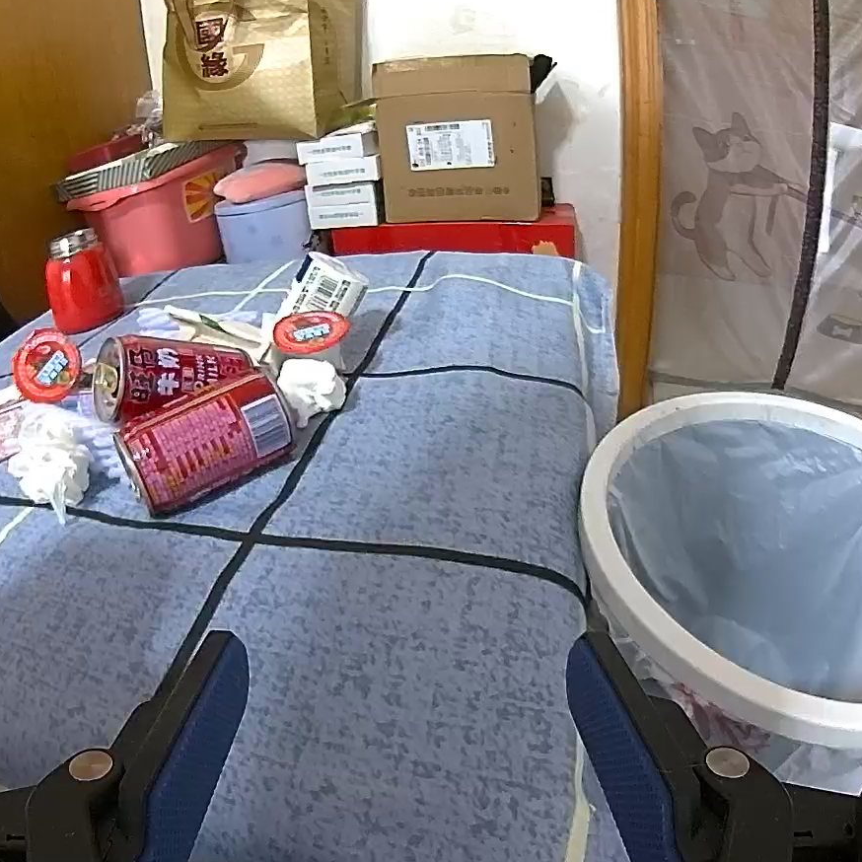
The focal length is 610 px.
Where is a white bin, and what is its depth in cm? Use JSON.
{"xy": [788, 569], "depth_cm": 34.2}
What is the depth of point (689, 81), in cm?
94.0
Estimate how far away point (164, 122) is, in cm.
86.1
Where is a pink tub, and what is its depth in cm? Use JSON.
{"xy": [152, 226], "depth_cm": 89.9}
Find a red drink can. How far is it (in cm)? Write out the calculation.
Location: (218, 436)
Edge pixels: (186, 397), (226, 484)
Size in the image = √((226 − 186)² + (484 − 397)²) = 96 px
Real size ≈ 4.8 cm
Distance from the camera = focal length × real size ÷ size in the image = 610 × 4.8 ÷ 96 = 30.5 cm
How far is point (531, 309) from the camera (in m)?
0.467
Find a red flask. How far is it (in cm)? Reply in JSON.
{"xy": [81, 275], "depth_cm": 54.3}
